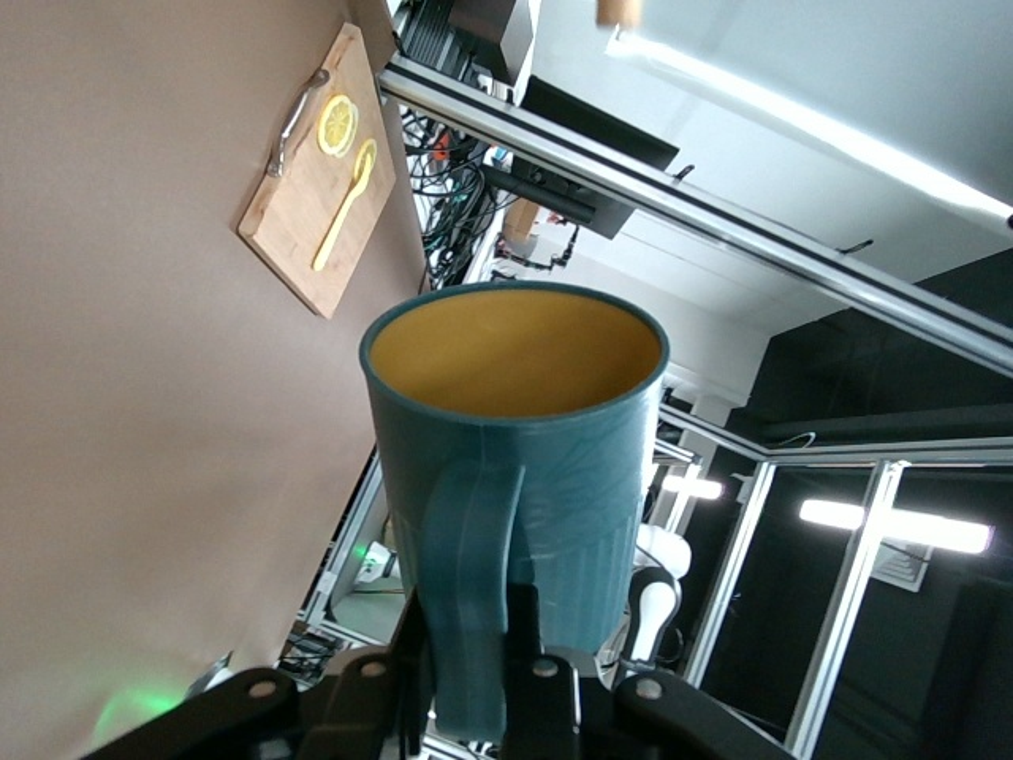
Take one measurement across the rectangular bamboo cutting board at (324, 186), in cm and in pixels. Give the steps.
True size ≈ 24.8 cm
Opposite edges: (282, 280), (373, 79)
Size in pixels = √((373 − 282)² + (280 − 79)²) = 221 px
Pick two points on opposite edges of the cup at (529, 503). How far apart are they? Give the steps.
True size ≈ 6.4 cm
Opposite edges: (394, 529), (646, 481)
Size in pixels = √((646 − 394)² + (529 − 481)²) = 257 px
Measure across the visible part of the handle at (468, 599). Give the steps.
True size ≈ 1.7 cm
Opposite edges: (421, 596), (506, 602)
Size in pixels = √((506 − 421)² + (602 − 596)²) = 85 px
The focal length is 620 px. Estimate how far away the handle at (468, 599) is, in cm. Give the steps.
Depth = focal length × true size / size in pixels = 620 × 1.7 / 85 = 12.4 cm
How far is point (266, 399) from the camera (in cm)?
82.2
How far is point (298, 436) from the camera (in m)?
1.05
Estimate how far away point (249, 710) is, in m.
0.10
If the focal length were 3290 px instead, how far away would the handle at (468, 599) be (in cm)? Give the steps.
Depth = focal length × true size / size in pixels = 3290 × 1.7 / 85 = 65.8 cm
